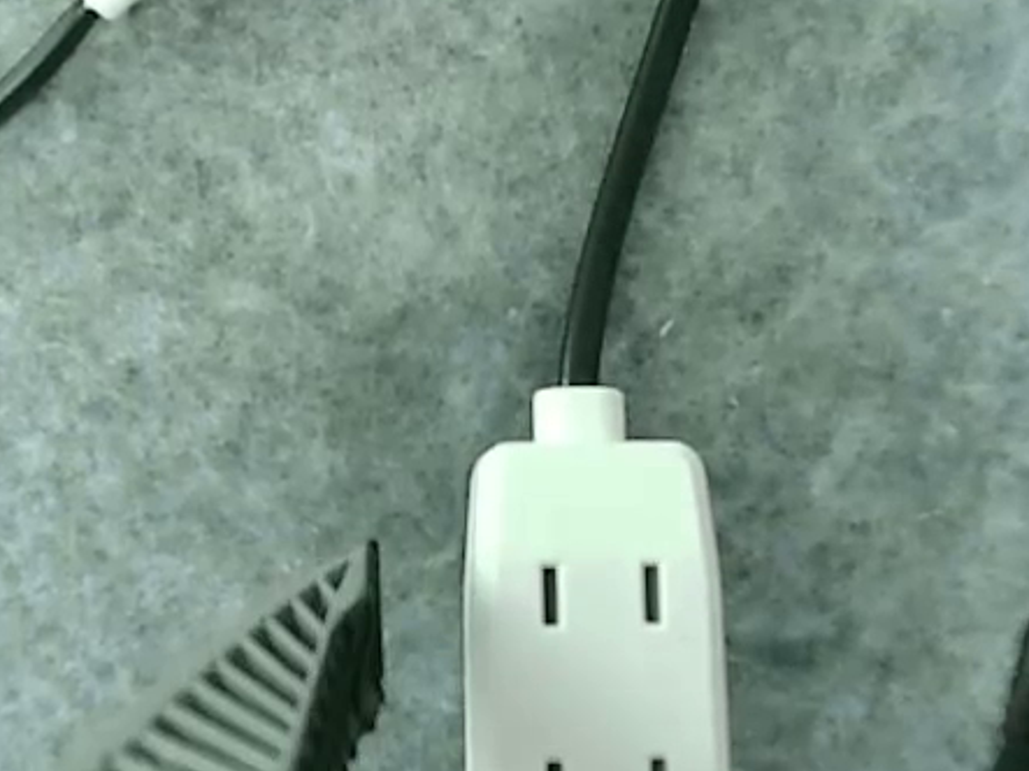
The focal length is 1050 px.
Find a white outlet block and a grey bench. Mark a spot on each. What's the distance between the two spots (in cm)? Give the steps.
White outlet block: pixel (593, 646), depth ≈ 11.0 cm
Grey bench: pixel (960, 184), depth ≈ 12.9 cm
Offset across the image ≈ 6.9 cm
Depth offset = 12.9 - 11.0 = 1.9 cm
Distance = √(offset across the image² + depth offset²) = √(6.9² + 1.9²) = 7.2 cm
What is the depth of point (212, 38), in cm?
12.2
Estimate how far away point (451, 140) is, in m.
0.13
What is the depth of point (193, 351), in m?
0.13
